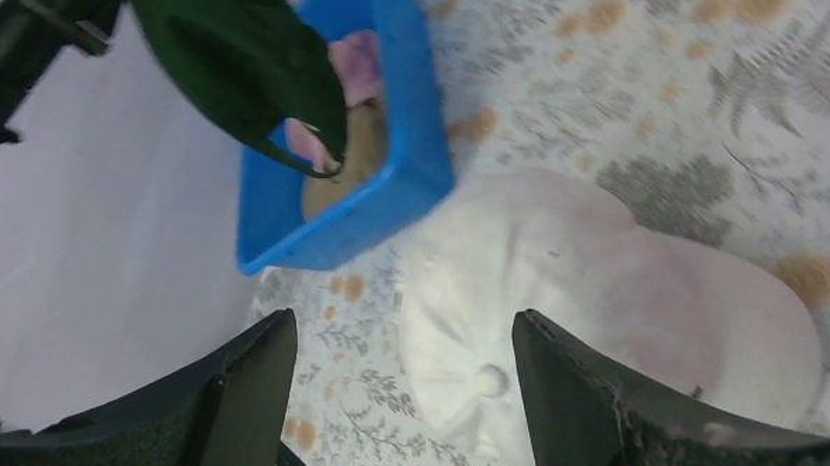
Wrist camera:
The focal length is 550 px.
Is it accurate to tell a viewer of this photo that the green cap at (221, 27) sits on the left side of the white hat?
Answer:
Yes.
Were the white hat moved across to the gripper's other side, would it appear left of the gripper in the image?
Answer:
Yes.
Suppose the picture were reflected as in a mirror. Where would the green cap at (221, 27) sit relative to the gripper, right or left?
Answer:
Right.
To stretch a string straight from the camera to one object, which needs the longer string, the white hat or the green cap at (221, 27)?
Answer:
The green cap.
